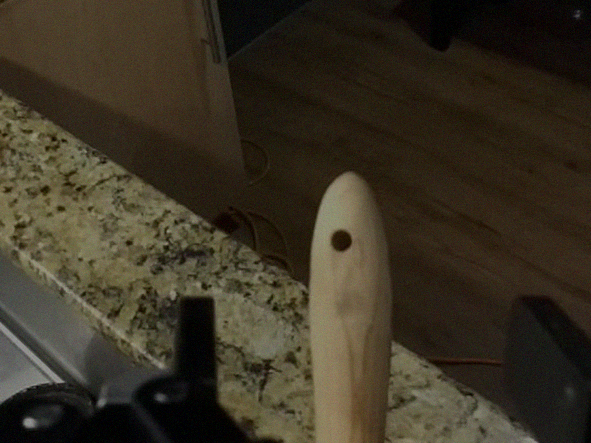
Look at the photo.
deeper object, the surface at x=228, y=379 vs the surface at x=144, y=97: the surface at x=144, y=97
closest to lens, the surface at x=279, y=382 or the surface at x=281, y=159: the surface at x=279, y=382
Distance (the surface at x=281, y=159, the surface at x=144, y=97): 54 centimeters
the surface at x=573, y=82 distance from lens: 184 centimeters
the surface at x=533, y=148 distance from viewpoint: 171 centimeters
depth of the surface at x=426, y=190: 165 centimeters
